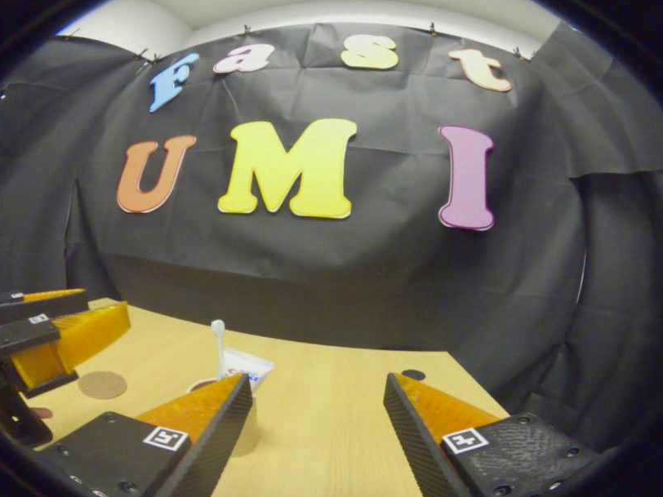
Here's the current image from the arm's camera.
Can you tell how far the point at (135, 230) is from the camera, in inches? 31.4 in
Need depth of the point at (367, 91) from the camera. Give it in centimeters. 76.6 cm
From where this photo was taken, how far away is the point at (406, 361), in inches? 24.9 in
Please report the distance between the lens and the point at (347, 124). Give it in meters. 0.741 m
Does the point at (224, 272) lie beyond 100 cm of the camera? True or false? false
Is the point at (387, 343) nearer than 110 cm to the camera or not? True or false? true
